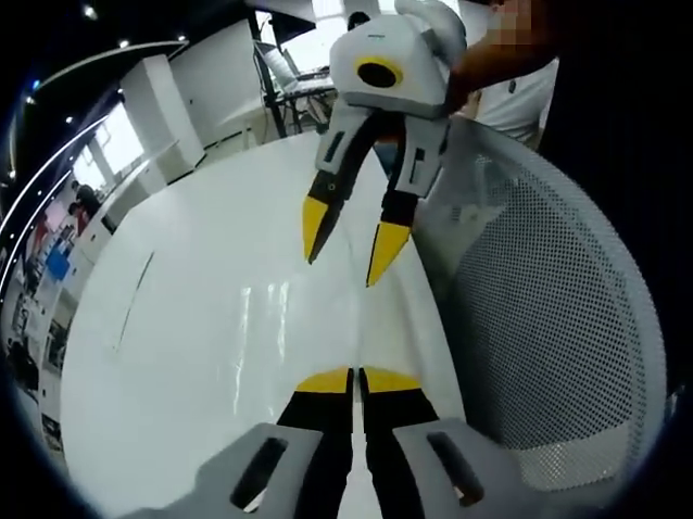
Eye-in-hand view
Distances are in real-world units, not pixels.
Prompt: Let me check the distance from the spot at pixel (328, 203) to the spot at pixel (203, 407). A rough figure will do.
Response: about 28 cm

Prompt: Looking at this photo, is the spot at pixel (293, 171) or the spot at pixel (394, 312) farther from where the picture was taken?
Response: the spot at pixel (293, 171)

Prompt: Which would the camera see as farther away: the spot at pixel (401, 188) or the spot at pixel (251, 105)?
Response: the spot at pixel (251, 105)

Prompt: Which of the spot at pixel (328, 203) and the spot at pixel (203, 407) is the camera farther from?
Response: the spot at pixel (203, 407)

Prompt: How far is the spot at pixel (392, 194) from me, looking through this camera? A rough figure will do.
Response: about 15 cm

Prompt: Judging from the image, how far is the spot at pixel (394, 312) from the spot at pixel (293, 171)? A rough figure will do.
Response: about 41 cm

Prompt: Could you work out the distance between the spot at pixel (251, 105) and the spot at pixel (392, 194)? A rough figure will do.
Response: about 254 cm

